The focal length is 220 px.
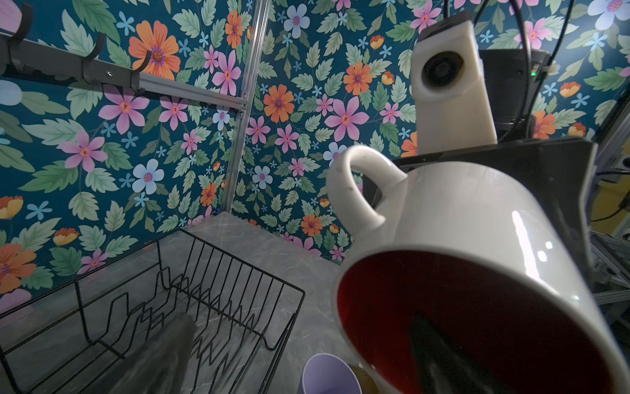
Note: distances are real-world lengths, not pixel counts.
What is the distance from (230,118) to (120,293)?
577mm

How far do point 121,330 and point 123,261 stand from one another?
7.87 inches

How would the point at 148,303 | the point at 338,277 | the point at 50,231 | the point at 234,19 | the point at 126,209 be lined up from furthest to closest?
the point at 234,19, the point at 126,209, the point at 148,303, the point at 50,231, the point at 338,277

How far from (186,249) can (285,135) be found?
1.597 ft

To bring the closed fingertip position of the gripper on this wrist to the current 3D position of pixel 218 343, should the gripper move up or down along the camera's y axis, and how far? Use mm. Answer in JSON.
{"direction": "down", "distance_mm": 222}

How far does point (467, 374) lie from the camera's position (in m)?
0.07

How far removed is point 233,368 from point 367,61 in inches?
32.42

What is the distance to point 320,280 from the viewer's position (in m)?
0.73

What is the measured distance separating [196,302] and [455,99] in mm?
579

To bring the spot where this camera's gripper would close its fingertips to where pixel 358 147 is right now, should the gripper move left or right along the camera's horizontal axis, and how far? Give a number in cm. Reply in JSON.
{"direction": "right", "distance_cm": 2.6}

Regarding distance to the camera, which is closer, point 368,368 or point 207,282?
point 368,368

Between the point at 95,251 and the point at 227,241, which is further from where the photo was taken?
the point at 227,241

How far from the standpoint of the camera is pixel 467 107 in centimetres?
15.0

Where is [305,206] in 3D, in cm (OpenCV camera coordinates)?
(0.2, 3.0, 85.7)

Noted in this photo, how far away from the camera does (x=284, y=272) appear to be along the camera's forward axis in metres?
0.71

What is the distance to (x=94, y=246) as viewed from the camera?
18.93 inches

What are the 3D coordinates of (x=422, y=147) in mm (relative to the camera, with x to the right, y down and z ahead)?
(98, -40, 182)

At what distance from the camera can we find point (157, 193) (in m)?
0.60

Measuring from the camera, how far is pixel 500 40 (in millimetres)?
586

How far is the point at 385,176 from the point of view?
112mm

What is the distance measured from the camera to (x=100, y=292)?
18.18 inches

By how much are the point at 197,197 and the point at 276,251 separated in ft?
1.07

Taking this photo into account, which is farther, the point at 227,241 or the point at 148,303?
the point at 227,241

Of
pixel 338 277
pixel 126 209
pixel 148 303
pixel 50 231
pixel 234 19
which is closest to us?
pixel 338 277

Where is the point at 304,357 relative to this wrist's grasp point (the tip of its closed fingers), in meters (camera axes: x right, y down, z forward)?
(0.000, 0.270, 0.379)

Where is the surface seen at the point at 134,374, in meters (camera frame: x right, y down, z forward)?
(-0.051, 0.049, 0.066)

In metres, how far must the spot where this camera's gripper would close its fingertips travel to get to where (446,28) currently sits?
0.17
